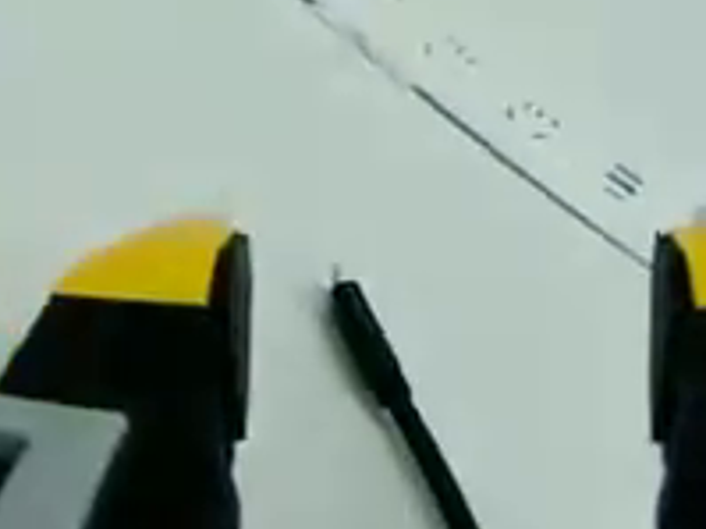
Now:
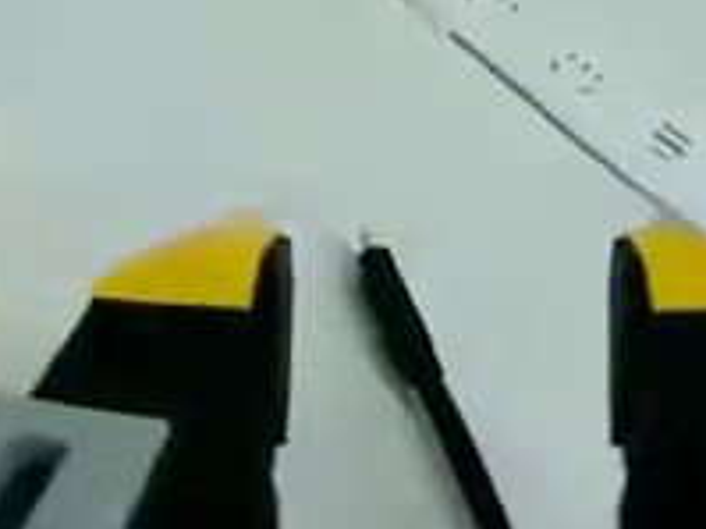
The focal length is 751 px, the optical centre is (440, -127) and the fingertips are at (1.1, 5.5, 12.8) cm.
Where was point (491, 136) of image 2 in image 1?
[452, 183]
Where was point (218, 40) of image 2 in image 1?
[201, 98]
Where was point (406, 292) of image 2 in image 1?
[375, 322]
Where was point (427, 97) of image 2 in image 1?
[390, 149]
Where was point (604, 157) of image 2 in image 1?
[560, 198]
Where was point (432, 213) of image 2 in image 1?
[400, 254]
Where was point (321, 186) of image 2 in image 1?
[298, 232]
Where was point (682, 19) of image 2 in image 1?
[636, 69]
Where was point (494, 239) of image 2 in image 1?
[456, 276]
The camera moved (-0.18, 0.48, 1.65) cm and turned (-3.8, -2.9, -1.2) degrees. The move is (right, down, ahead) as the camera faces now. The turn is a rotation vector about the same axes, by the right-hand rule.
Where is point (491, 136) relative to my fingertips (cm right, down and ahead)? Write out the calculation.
Same point in image 1: (452, 183)
Lens distortion: too large to triangulate
Depth: about 20.8 cm
Right of the camera: about 1.5 cm
Down from the camera: about 7.6 cm
Offset = (right, down, depth) - fingertips = (1.5, 7.6, 20.8) - (1.1, 5.5, 12.8) = (0.4, 2.1, 8.0) cm
Would closing now pinch that exact spot? no
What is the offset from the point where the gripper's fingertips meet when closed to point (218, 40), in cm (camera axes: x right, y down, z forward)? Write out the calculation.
Same point in image 1: (201, 98)
Lens distortion: too large to triangulate
Depth: about 19.3 cm
Right of the camera: about -6.0 cm
Down from the camera: about 4.5 cm
Offset = (right, down, depth) - fingertips = (-6.0, 4.5, 19.3) - (1.1, 5.5, 12.8) = (-7.1, -1.0, 6.5) cm
Would closing now pinch that exact spot? no
